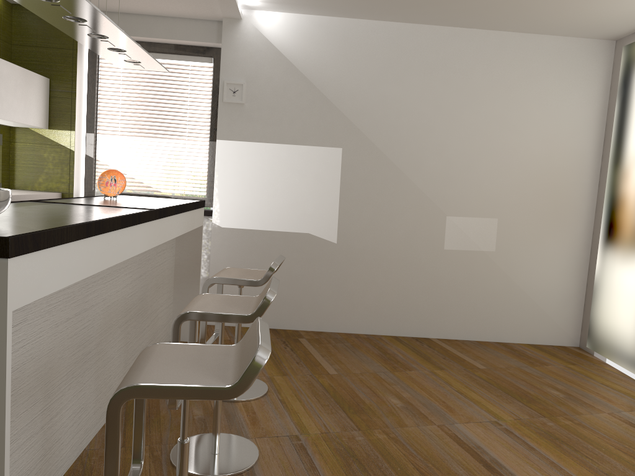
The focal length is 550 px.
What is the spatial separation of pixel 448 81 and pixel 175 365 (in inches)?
154

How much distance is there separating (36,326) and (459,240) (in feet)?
12.2

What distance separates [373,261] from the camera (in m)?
4.92

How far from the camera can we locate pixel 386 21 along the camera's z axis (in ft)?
15.5

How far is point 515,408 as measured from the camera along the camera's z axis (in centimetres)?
348

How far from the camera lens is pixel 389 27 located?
186 inches

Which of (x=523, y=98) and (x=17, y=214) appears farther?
(x=523, y=98)

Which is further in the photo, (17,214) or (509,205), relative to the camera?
(509,205)

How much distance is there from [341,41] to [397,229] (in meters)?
1.70

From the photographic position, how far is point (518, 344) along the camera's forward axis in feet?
16.5

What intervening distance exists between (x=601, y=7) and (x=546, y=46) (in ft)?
2.52

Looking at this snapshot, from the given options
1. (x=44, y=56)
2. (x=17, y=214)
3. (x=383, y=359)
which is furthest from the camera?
(x=44, y=56)

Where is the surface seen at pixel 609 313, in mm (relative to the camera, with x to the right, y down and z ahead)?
(2441, 629, 4591)

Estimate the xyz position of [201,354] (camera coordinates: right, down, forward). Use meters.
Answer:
(-0.38, 0.38, 1.80)

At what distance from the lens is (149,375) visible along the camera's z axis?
62.3 inches

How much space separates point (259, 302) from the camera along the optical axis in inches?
95.2

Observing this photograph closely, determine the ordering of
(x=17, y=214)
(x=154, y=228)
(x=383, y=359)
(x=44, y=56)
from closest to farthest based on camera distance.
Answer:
(x=17, y=214)
(x=154, y=228)
(x=383, y=359)
(x=44, y=56)

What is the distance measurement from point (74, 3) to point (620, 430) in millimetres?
3632

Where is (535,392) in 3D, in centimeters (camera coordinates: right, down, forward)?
(151, 107, 381)

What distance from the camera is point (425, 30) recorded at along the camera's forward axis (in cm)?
474

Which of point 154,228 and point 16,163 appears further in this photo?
point 16,163

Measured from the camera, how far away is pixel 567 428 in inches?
127

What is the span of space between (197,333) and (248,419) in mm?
1483
